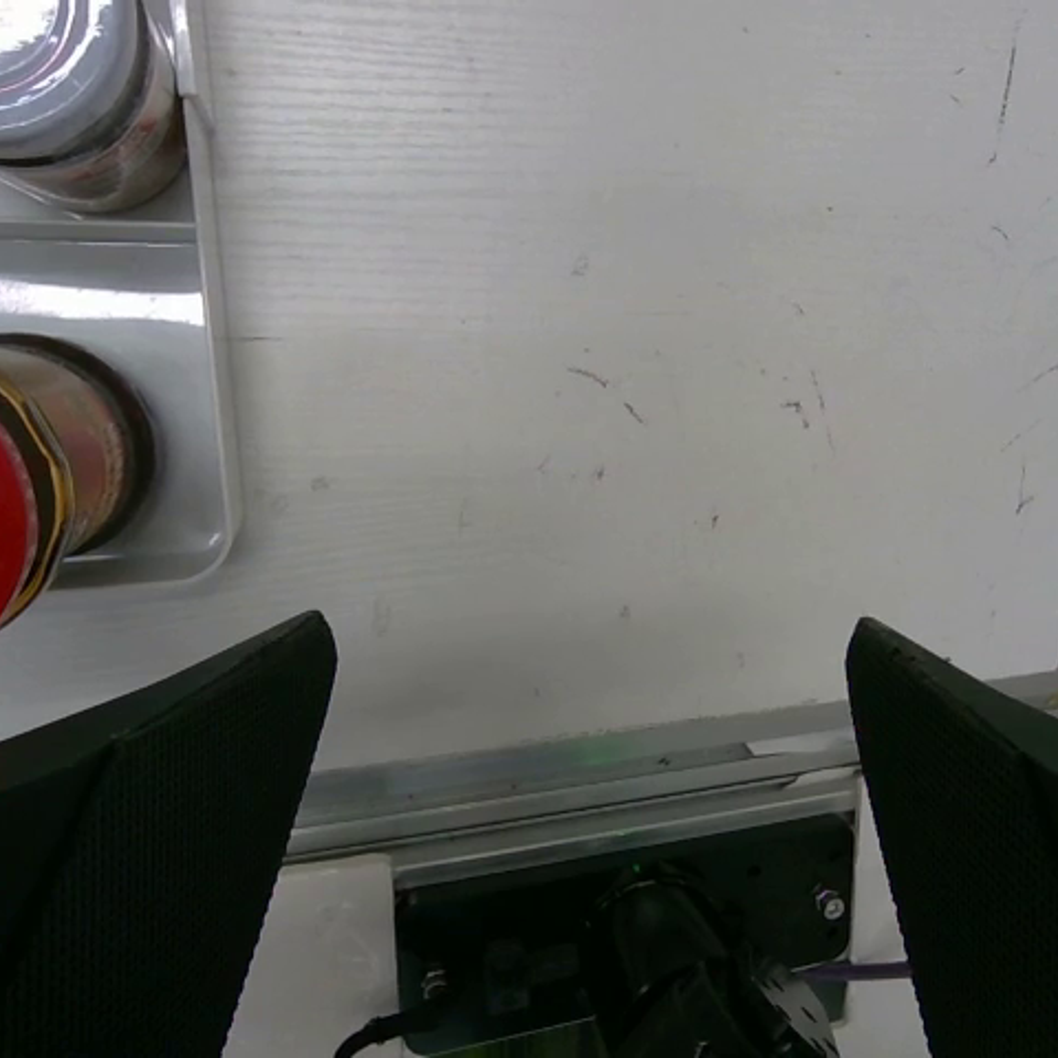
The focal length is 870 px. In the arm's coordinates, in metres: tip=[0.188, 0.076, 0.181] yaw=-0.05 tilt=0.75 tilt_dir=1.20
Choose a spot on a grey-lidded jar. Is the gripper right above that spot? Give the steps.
Grey-lidded jar: at (54, 93)
Where the gripper would land: (473, 501)
Error right in the image ~ -0.094 m
Error up in the image ~ 0.100 m
Image right, in the arm's axes = (cos(yaw), sin(yaw)) = (cos(-0.05), sin(-0.05)) = (0.999, -0.050)
Image up, in the arm's axes = (-sin(yaw), cos(yaw)) = (0.050, 0.999)
Move = error right * image right + error up * image up = -0.094 * (0.999, -0.050) + 0.100 * (0.050, 0.999) = (-0.089, 0.105) m
New position = tip + move = (0.188, 0.076) + (-0.089, 0.105) = (0.099, 0.181) m
Distance to move = sqrt((-0.089)**2 + 0.105**2) = 0.138 m
Lined up (within 0.02 m)? 0.138 >= 0.02, so no
